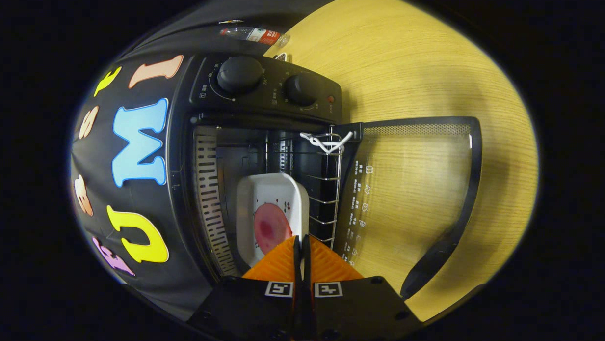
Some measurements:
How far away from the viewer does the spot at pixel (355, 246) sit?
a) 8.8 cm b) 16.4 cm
b)
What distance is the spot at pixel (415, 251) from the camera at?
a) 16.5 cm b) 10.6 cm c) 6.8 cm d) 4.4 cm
b)
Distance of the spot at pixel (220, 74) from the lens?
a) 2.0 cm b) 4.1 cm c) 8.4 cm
c)
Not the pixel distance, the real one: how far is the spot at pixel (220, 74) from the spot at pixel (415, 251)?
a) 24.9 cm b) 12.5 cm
a)
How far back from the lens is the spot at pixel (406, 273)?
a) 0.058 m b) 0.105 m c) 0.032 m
b)
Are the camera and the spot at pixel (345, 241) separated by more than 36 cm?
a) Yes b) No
b)
